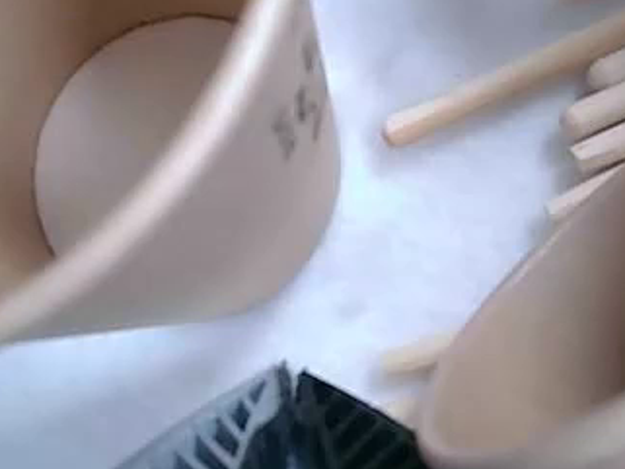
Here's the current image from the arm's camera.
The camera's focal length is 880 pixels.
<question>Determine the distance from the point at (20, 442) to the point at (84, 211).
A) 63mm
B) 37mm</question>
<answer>B</answer>
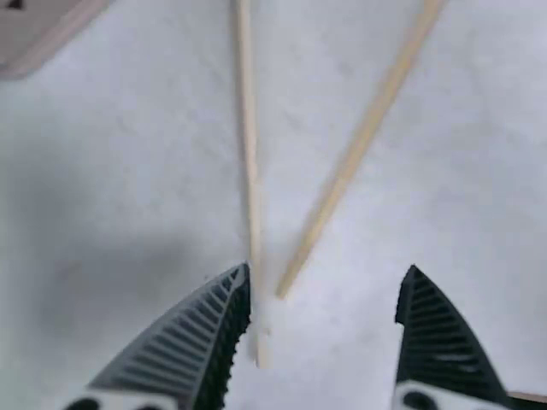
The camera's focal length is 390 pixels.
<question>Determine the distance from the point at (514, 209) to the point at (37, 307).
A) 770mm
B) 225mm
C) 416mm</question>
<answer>B</answer>
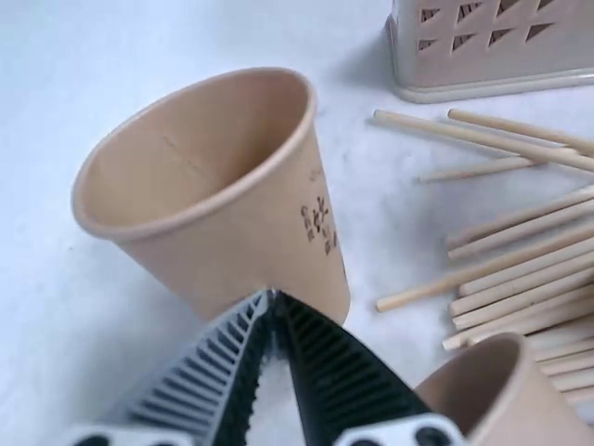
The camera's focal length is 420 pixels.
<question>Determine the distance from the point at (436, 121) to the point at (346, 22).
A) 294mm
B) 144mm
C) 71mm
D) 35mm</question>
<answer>C</answer>
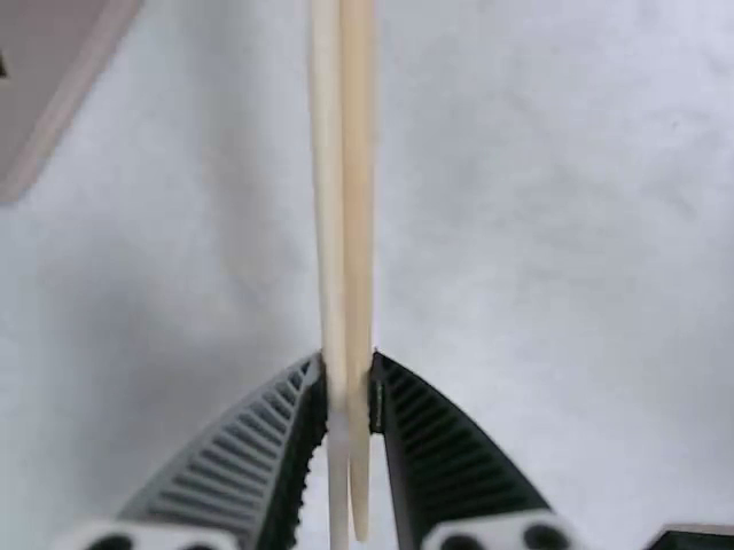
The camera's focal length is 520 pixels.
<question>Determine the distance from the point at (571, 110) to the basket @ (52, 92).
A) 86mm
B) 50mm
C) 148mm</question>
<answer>C</answer>
